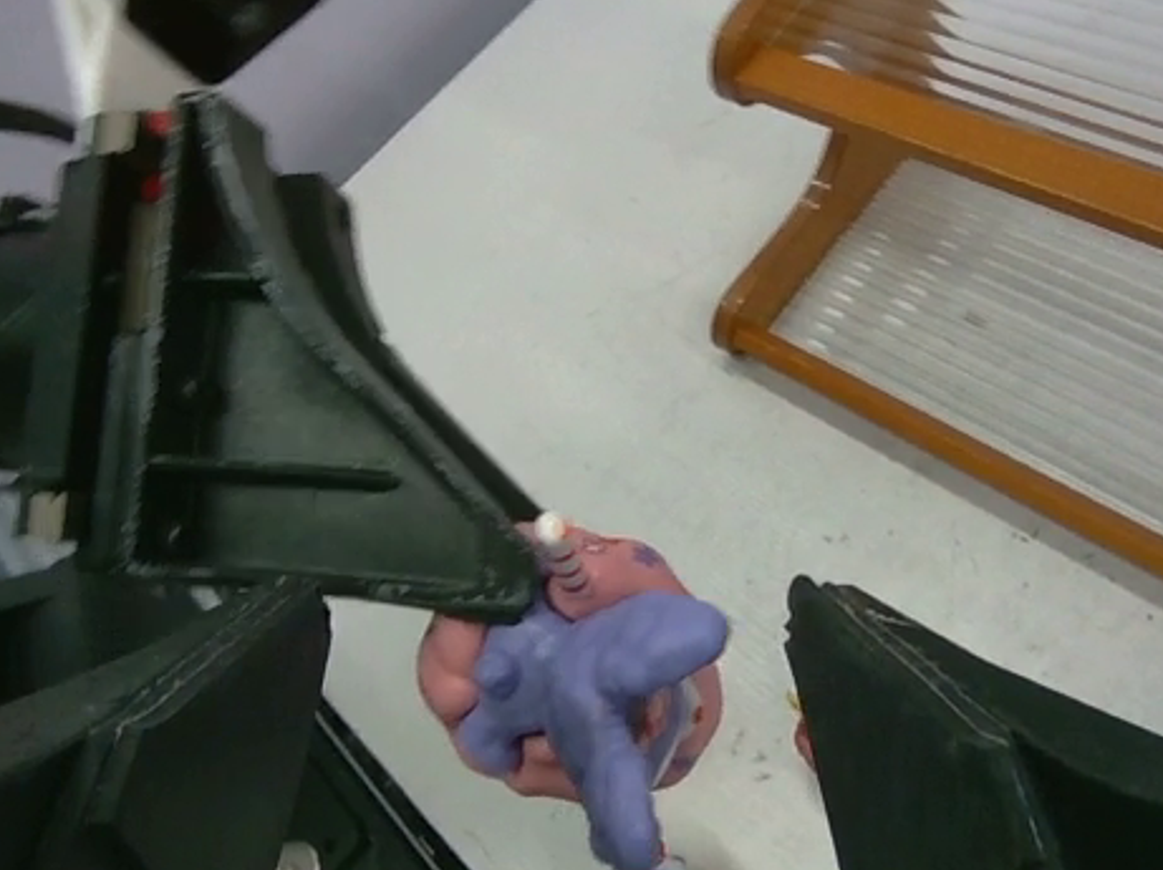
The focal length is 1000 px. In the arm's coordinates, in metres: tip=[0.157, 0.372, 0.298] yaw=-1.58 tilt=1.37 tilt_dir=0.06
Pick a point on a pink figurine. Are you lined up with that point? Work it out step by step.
Pink figurine: pixel (584, 704)
Where the gripper would land, going straight down: (601, 619)
Offset right in the picture ≈ -0.002 m
Offset up in the picture ≈ -0.015 m
Picture right, in the arm's axes = (cos(yaw), sin(yaw)) = (cos(-1.58), sin(-1.58)) = (-0.009, -1.000)
Picture up, in the arm's axes = (-sin(yaw), cos(yaw)) = (1.000, -0.009)
Move = offset right · picture right + offset up · picture up = -0.002 · (-0.009, -1.000) + (-0.015) · (1.000, -0.009) = (-0.015, 0.002) m
Target = tip + move = (0.157, 0.372) + (-0.015, 0.002) = (0.142, 0.374) m
Length of the move = √((-0.015)² + 0.002²) = 0.015 m
Lined up (within 0.02 m)? 0.015 < 0.02, so yes
